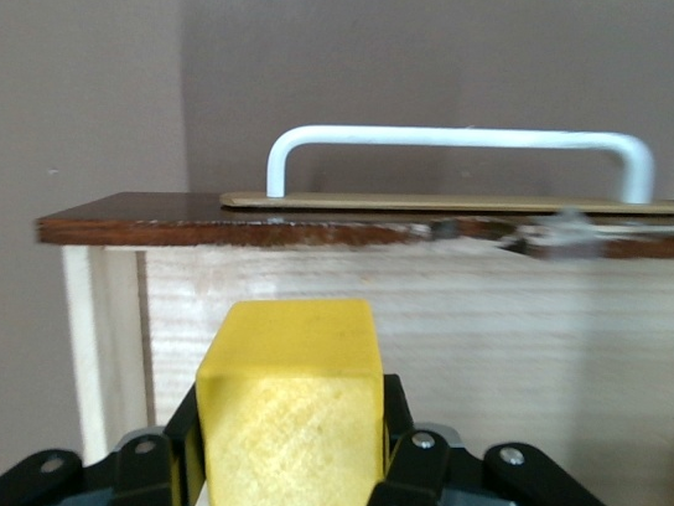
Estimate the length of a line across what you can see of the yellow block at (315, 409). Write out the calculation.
True span ≈ 5.0 cm
Edge pixels: (200, 411), (382, 408)
Span in pixels = √((382 − 200)² + (411 − 408)²) = 182 px
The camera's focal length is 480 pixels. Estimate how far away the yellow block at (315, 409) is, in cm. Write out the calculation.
Depth = focal length × true span ÷ span in pixels = 480 × 5.0 ÷ 182 = 13.2 cm
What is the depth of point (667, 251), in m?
0.18
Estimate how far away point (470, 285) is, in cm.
25.9
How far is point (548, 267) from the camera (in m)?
0.26
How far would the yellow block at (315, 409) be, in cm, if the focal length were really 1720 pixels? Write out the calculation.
Depth = focal length × true span ÷ span in pixels = 1720 × 5.0 ÷ 182 = 47.3 cm
